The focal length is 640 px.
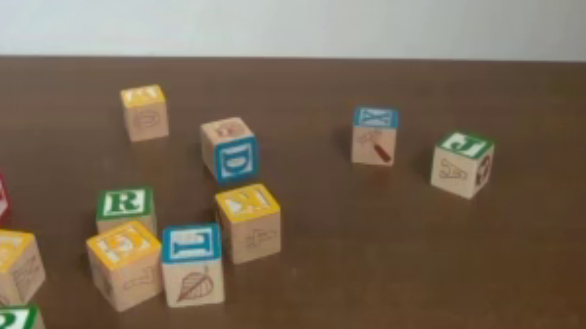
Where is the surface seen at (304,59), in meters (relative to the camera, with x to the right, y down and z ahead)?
(0.011, -0.103, 0.621)

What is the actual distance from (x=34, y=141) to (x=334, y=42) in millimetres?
289

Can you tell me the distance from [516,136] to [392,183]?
124mm

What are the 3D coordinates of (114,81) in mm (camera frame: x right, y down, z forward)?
(-163, -76, 578)

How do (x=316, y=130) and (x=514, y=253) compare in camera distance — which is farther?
(x=316, y=130)

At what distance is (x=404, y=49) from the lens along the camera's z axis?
0.616 metres

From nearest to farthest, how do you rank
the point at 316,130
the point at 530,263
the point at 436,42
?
the point at 530,263
the point at 316,130
the point at 436,42

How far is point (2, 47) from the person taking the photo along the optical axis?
627 millimetres

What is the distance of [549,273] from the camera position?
36.4 centimetres

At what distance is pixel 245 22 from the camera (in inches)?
23.84

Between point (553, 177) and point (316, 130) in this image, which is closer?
point (553, 177)

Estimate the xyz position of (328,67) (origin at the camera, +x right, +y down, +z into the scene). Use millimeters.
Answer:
(34, -93, 603)

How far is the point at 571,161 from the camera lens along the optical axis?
1.520 feet

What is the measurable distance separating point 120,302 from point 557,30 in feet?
1.565

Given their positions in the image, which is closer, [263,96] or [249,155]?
[249,155]

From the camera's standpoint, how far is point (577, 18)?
0.594 metres

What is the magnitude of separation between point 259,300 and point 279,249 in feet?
0.138

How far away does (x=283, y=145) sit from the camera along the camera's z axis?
482 millimetres

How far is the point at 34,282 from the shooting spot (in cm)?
34.9

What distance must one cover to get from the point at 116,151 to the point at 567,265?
0.315 metres

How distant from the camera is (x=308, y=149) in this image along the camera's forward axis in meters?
0.476

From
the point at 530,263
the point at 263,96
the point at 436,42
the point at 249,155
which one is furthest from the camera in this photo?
the point at 436,42

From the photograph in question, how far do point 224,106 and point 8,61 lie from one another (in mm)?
242
